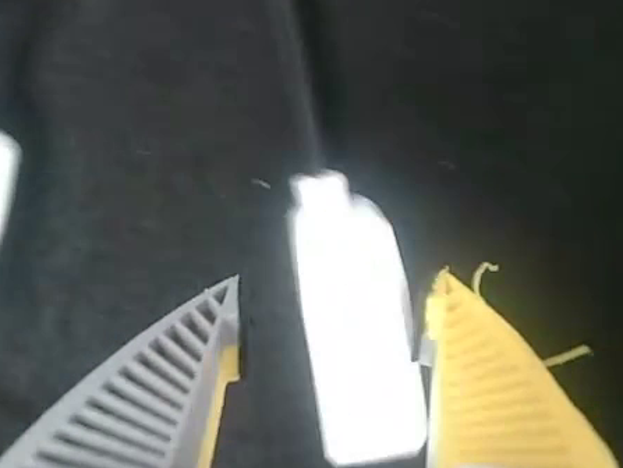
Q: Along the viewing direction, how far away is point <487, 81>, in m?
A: 0.139 m.
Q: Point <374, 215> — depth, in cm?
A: 14.3 cm.
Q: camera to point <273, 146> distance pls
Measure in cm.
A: 14.0 cm.
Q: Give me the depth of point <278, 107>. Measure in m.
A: 0.138 m.
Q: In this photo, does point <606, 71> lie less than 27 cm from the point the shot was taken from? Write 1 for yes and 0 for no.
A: 1
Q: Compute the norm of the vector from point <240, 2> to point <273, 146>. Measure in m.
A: 0.031 m.
